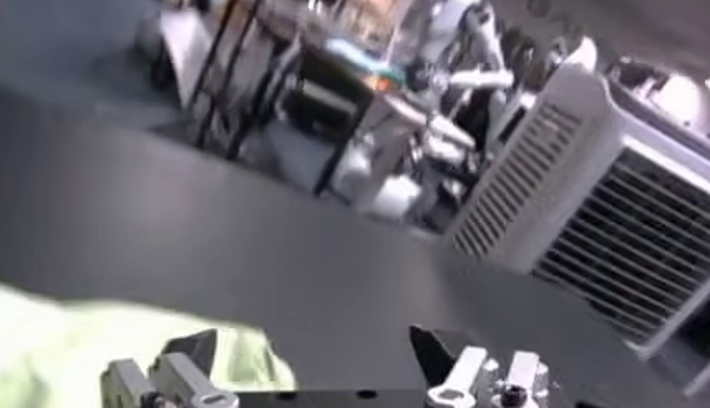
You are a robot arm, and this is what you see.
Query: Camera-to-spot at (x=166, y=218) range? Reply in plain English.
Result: About 1.6 ft from the camera.
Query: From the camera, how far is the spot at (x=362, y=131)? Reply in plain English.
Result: Close to 12.1 ft.
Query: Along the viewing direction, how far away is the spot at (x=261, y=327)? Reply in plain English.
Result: 1.4 ft from the camera.
